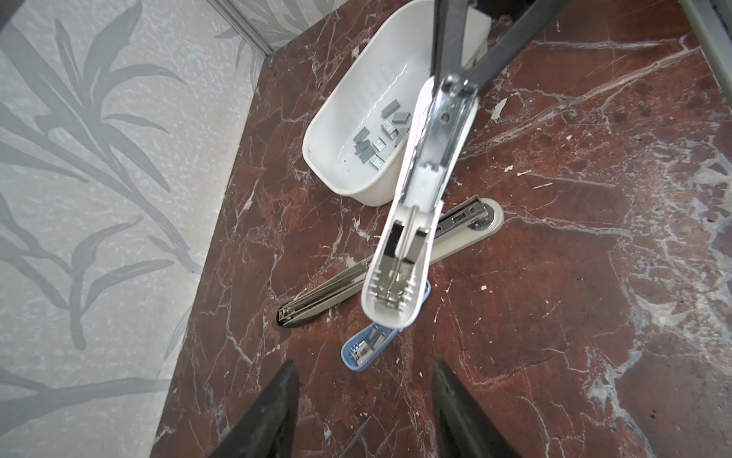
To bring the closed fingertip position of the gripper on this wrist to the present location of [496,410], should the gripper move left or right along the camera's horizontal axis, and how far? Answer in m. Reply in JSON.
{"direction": "right", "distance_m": 0.108}

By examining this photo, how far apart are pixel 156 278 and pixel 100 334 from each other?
0.356 feet

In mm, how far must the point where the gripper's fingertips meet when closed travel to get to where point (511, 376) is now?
178

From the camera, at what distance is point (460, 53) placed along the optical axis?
0.368 ft

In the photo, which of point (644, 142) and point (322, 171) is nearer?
point (644, 142)

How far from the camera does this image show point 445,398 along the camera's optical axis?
77 millimetres

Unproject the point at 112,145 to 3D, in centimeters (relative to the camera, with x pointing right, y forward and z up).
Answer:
(-45.4, 46.1, 13.9)

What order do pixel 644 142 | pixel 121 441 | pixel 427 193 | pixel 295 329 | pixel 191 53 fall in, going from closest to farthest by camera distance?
pixel 427 193 → pixel 644 142 → pixel 295 329 → pixel 121 441 → pixel 191 53

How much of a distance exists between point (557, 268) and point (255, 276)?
40.5 centimetres

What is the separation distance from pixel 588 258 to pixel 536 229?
42 millimetres

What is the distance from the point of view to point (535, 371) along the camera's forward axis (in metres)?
0.203

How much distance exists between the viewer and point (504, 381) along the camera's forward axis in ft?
0.692

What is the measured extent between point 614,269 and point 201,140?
0.725 m

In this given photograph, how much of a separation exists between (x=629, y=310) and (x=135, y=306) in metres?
0.670

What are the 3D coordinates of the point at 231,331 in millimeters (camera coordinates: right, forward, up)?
(-214, 414, -156)

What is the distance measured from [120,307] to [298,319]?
1.190 feet

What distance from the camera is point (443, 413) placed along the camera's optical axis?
0.260ft

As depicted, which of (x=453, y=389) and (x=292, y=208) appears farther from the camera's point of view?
(x=292, y=208)

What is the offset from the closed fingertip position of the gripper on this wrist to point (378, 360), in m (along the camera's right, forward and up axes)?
(0.015, 0.178, -0.080)

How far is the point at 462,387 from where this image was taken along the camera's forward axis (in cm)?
7.8

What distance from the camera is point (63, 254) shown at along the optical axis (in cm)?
39.8

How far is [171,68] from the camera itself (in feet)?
1.824

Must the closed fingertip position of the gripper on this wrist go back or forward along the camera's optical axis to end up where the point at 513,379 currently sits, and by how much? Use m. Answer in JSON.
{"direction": "forward", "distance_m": 0.114}

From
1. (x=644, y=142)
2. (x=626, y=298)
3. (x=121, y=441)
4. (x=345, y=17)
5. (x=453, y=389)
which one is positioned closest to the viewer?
(x=453, y=389)

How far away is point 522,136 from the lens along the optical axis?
0.267m

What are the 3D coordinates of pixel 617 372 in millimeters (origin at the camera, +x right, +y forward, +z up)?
(177, 179, -95)

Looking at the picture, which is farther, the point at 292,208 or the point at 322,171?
the point at 292,208
